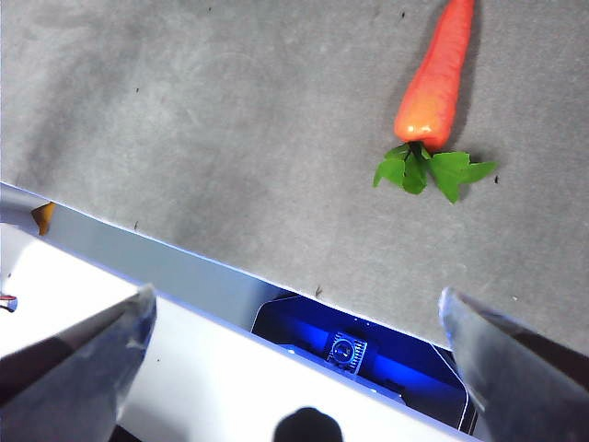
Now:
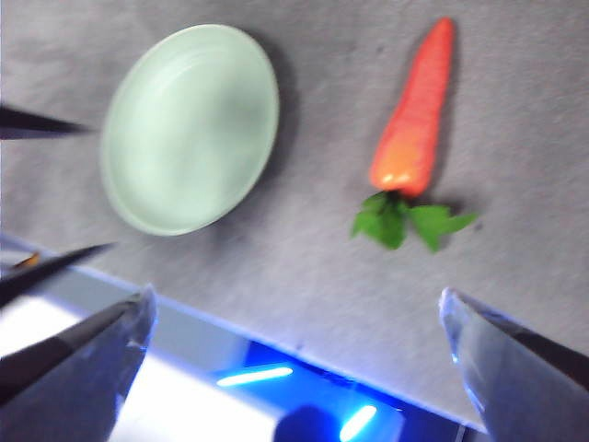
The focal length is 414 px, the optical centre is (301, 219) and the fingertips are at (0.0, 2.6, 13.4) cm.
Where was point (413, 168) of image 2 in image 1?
[435, 120]
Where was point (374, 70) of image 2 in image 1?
[397, 34]
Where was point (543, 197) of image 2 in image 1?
[559, 151]
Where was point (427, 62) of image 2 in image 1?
[450, 23]
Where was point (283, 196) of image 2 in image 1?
[306, 153]
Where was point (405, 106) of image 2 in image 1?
[429, 61]
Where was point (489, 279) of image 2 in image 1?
[504, 228]
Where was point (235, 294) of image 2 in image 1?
[256, 244]
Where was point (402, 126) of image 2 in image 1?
[426, 80]
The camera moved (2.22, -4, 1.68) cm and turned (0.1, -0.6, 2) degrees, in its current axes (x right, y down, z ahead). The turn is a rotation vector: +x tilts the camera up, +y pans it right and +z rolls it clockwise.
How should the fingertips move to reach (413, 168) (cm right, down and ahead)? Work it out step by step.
Match in image 1: (435, 120)
Lens distortion: small
Without the rotation = (435, 120) rotated by (-0.1, 0.6, -2) degrees = (436, 116)
Parallax in y = 116 - 168 = -52 px
Pixels from centre = 116 - 219 = -103 px
Depth = (focal length × move down - pixels from centre × move ahead) / parallax = (414 × (-4) - (-103) × 1.68) / (-52) = (-1656 - (-173.04)) / (-52) = -1482.96 / (-52) = 28.5 cm
Right of the camera = (x - centre x) × depth / focal length = (413 - 301) × 28.5 / 414 = 7.7 cm
Down from the camera = (y - centre y) × depth / focal length = (168 - 219) × 28.5 / 414 = -3.5 cm
Offset = (right, down, depth) - fingertips = (7.7, -3.5, 28.5) - (0.0, 2.6, 13.4) = (7.7, -6.1, 15.1) cm
Between the fingers? no
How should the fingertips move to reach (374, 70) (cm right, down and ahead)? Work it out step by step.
Match in image 1: (397, 34)
Lens distortion: small
Without the rotation = (397, 34) rotated by (-0.1, 0.6, -2) degrees = (395, 31)
Parallax in y = 31 - 70 = -39 px
Pixels from centre = 31 - 219 = -188 px
Depth = (focal length × move down - pixels from centre × move ahead) / parallax = (414 × (-4) - (-188) × 1.68) / (-39) = (-1656 - (-315.84)) / (-39) = -1340.16 / (-39) = 34.4 cm
Right of the camera = (x - centre x) × depth / focal length = (374 - 301) × 34.4 / 414 = 6.1 cm
Down from the camera = (y - centre y) × depth / focal length = (70 - 219) × 34.4 / 414 = -12.4 cm
Offset = (right, down, depth) - fingertips = (6.1, -12.4, 34.4) - (0.0, 2.6, 13.4) = (6.1, -15.0, 21.0) cm
Between the fingers? no
